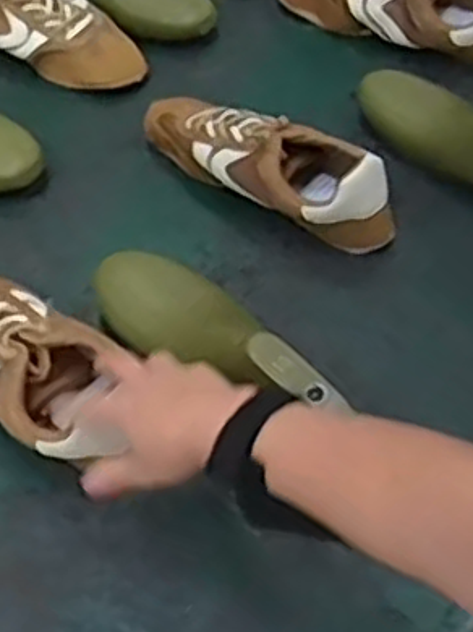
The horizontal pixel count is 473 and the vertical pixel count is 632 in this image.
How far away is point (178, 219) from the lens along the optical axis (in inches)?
34.06

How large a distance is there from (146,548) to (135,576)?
0.069ft

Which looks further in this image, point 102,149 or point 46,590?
point 102,149

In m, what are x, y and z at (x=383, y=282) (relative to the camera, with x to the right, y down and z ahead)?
(0.123, -0.028, 0.806)

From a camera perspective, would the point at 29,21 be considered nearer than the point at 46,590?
No

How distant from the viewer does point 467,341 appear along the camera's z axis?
0.785 metres

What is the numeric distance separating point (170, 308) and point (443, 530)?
0.366m

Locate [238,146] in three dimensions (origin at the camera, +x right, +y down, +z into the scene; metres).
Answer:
(0.002, -0.147, 0.829)

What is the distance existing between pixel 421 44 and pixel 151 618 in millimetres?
619

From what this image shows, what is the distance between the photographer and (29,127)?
952 mm

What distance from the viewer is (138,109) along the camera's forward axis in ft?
3.162

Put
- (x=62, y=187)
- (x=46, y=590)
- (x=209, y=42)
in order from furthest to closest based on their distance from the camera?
1. (x=209, y=42)
2. (x=62, y=187)
3. (x=46, y=590)

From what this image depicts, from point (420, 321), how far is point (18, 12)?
0.519 meters

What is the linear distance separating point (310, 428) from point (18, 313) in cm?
33.5

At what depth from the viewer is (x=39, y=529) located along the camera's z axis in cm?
71.0

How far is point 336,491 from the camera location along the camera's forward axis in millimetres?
470

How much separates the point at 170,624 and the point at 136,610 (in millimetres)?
26

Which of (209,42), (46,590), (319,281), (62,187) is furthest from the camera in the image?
(209,42)

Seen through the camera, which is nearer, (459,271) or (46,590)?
(46,590)

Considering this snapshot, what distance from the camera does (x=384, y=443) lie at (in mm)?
459

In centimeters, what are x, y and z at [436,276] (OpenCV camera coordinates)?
(17.1, -3.4, 81.8)

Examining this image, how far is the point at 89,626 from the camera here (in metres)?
0.668

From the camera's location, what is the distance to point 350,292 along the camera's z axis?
0.807 m
